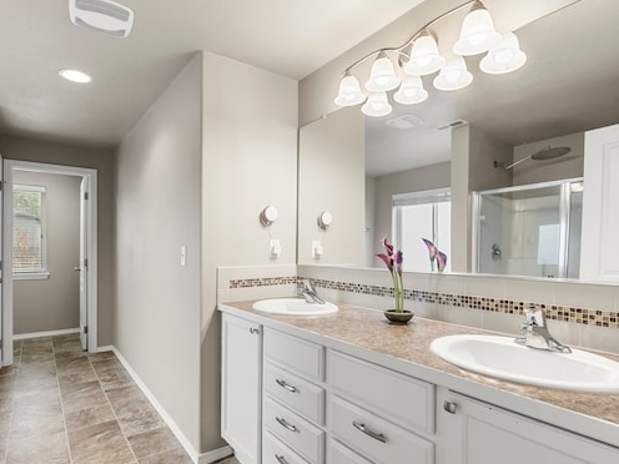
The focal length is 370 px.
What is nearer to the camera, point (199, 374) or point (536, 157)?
point (536, 157)

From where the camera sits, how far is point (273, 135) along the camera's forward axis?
2397 millimetres

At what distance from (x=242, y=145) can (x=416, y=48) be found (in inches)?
42.9

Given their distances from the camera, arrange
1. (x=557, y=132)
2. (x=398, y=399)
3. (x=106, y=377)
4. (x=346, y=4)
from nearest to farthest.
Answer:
(x=398, y=399)
(x=557, y=132)
(x=346, y=4)
(x=106, y=377)

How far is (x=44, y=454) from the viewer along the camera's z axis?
83.4 inches

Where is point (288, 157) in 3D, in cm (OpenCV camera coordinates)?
(-14, -49, 246)

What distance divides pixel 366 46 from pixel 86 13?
1396 mm

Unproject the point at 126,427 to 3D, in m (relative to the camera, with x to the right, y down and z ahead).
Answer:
(-1.26, 1.35, 2.47)

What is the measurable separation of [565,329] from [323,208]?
1.45 m

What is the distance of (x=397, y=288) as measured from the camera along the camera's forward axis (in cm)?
172

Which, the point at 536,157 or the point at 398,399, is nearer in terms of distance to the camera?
the point at 398,399

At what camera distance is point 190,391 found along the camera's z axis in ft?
7.22

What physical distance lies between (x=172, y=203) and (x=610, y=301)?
2.34 meters

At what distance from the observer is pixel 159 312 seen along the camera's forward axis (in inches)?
108

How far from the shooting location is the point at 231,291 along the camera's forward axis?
218 cm

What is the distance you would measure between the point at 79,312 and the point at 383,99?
15.9 feet

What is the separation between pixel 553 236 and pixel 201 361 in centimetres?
182

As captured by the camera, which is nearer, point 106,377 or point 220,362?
point 220,362

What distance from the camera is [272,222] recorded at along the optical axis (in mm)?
2357

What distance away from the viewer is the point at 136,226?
132 inches

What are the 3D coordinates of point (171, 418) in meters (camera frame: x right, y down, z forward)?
(-0.95, 1.29, 2.48)

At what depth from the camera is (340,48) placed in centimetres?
212

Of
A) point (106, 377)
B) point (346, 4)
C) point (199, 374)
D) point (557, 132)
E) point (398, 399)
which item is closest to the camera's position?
point (398, 399)
